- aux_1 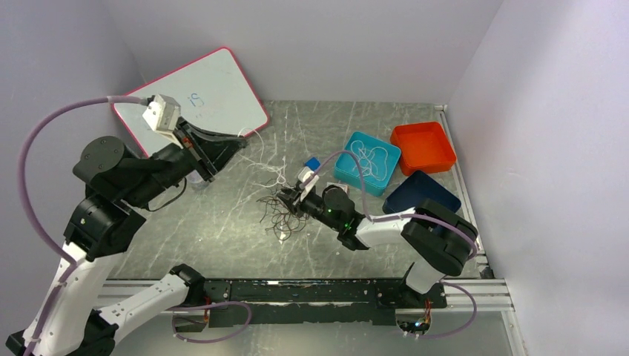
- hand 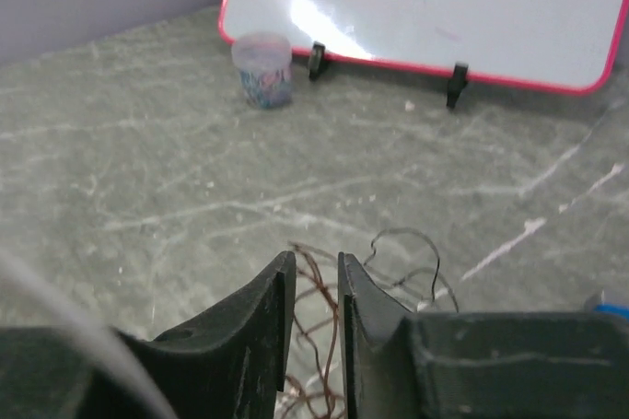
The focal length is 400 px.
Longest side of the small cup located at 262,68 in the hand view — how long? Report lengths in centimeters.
Approximately 7.6 cm
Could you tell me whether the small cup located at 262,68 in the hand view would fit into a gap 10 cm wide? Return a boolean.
True
